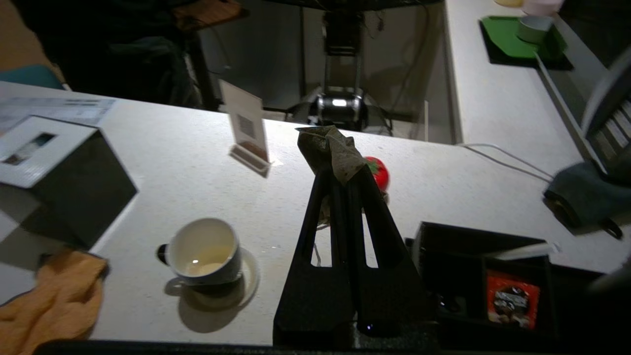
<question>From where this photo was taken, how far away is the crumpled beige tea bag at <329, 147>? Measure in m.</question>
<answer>Roughly 0.116m.</answer>
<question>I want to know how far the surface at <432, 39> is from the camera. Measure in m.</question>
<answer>Roughly 1.381m.</answer>
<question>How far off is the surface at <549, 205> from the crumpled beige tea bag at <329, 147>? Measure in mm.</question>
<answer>Roughly 582mm.</answer>
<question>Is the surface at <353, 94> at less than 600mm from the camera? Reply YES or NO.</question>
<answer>NO.</answer>
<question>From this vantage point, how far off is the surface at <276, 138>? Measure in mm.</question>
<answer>Roughly 678mm.</answer>
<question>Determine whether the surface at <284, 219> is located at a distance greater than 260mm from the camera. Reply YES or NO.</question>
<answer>YES.</answer>
